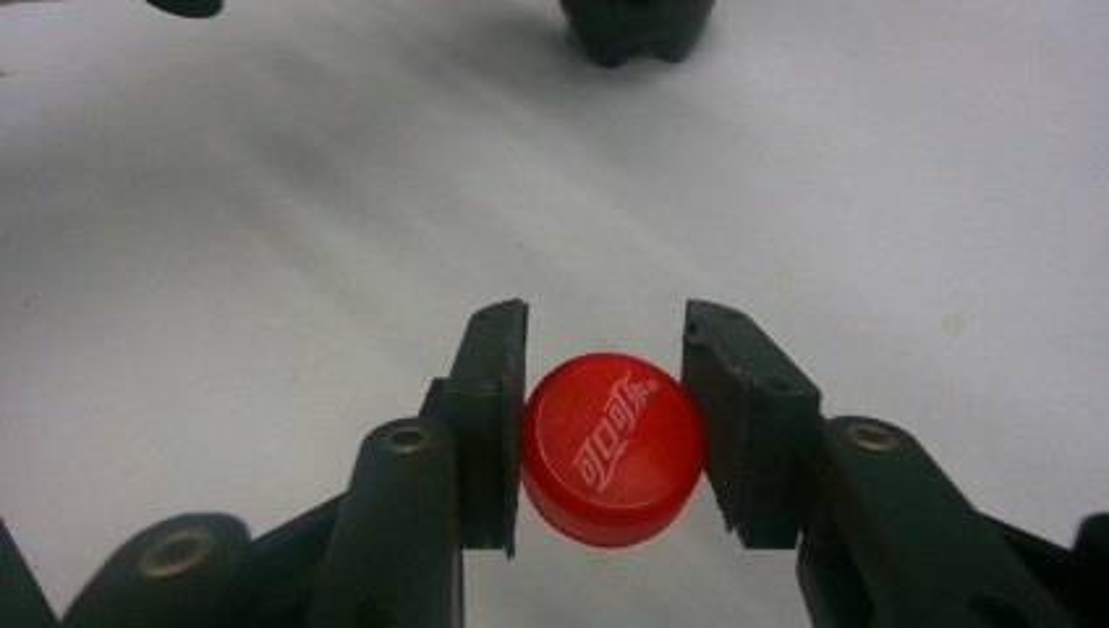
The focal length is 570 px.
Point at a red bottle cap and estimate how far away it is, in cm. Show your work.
Location: (610, 446)
Opposite edges: (566, 535), (651, 364)
Apparent size = sqrt((651 - 566)**2 + (535 - 364)**2) = 191 px
Physical size ~ 2.9 cm
Distance = focal length * physical size / apparent size = 570 * 2.9 / 191 = 8.7 cm
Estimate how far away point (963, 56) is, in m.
0.20
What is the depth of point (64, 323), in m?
0.19
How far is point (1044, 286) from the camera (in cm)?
16.4
